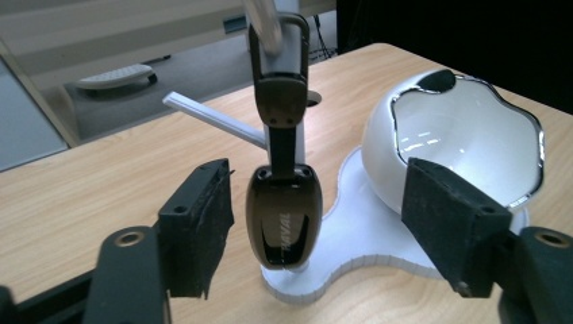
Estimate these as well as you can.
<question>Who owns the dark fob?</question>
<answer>I can't tell who owns it from the photo.</answer>
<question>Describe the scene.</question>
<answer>A glossy dark fob hangs from a clip between two black gripper fingers, above a wood-grain table. Behind it is a white stand with a wavy-edged base and a thin peg, with a white, silver-rimmed bowl tilted on its side. The background shows a grey floor and pale furniture.</answer>
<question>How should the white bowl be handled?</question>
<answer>Hold it gently and steadily, taking care not to knock or scratch its shiny rim.</answer>
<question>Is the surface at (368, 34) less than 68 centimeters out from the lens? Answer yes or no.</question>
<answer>No.</answer>
